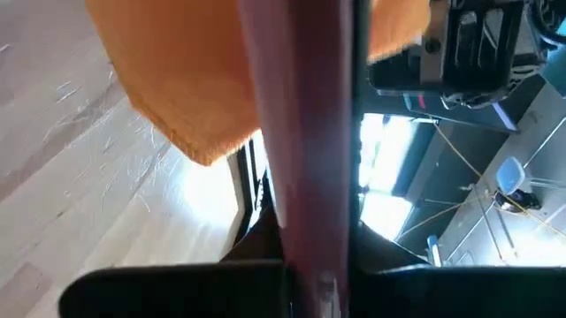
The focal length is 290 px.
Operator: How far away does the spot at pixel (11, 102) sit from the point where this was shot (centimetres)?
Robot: 16.8 cm
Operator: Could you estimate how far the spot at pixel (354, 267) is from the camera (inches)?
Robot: 2.5 in
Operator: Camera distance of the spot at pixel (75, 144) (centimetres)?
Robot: 21.3 cm
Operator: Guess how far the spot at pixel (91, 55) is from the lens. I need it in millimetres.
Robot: 219 mm
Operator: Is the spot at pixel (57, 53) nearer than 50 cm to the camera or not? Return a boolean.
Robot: true
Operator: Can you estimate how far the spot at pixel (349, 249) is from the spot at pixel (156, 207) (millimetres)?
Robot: 320 mm
